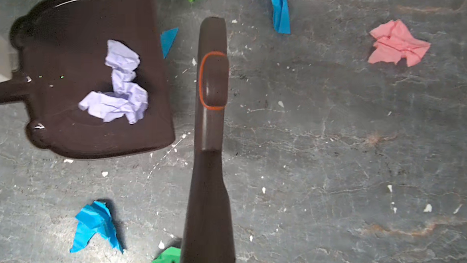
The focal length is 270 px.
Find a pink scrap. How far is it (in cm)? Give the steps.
Location: (395, 45)
Endpoints: (376, 41), (429, 45)
Span in the image = sqrt((429 - 376)^2 + (45 - 41)^2) = 53 px
Actual span: about 6.3 cm
Distance = focal length * actual span / span in the image = 270 * 6.3 / 53 = 32.1 cm
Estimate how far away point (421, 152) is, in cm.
32.7
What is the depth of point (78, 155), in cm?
28.4
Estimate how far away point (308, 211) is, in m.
0.326
